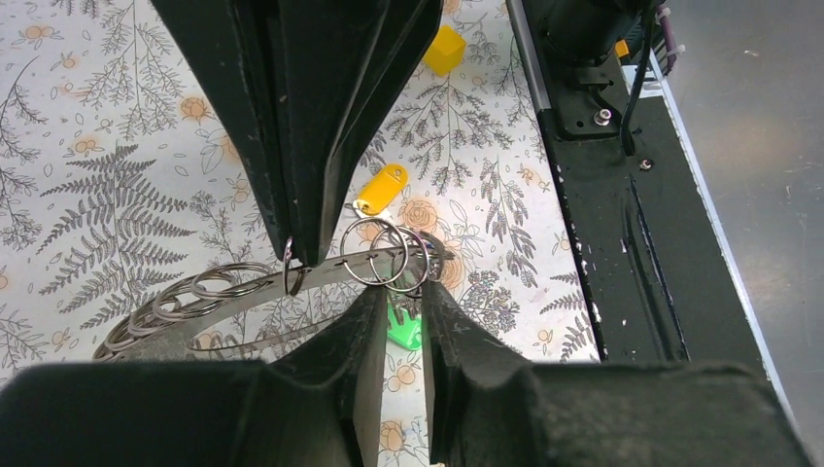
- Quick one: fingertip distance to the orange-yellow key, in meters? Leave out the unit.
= 0.182
